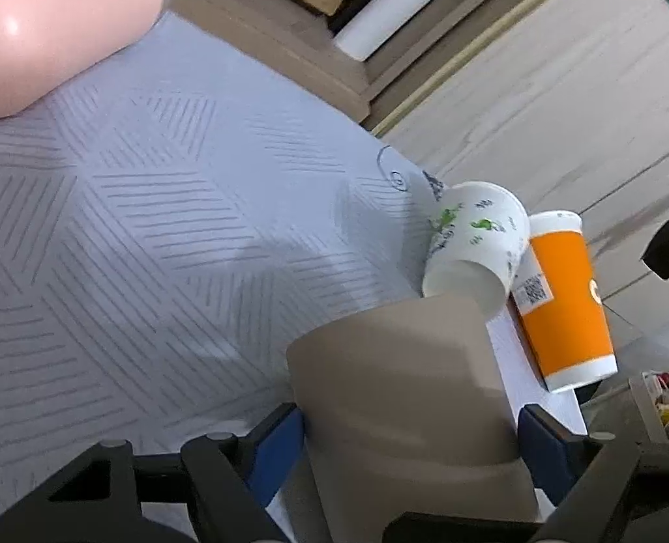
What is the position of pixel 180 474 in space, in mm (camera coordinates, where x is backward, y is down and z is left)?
(-91, 41, 33)

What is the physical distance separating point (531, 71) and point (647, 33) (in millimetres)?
176

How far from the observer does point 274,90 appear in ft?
1.03

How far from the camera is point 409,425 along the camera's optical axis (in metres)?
0.13

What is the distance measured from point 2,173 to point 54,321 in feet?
0.21

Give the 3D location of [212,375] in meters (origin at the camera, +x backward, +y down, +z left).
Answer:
(-0.177, 0.038, 0.047)

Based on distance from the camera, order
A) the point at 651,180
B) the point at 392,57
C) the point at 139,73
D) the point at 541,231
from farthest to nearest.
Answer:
the point at 651,180 → the point at 392,57 → the point at 541,231 → the point at 139,73

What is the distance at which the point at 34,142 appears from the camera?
17.0 centimetres

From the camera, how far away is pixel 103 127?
0.20 meters

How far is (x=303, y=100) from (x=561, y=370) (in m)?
0.28

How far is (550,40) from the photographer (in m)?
0.52

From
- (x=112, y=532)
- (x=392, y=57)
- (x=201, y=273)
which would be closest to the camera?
(x=112, y=532)

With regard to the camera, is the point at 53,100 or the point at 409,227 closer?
the point at 53,100

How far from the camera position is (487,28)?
20.70 inches

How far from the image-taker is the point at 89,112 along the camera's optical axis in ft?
0.65

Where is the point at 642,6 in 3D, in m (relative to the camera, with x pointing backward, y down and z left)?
(-0.458, -0.350, -0.373)

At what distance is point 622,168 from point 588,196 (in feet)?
0.26

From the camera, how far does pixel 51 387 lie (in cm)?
13.3

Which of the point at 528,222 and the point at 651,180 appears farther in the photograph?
the point at 651,180

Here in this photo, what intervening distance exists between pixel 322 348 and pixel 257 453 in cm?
4.6

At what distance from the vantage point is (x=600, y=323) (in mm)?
337

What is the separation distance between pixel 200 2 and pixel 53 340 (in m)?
0.50

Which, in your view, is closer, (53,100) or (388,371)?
(388,371)
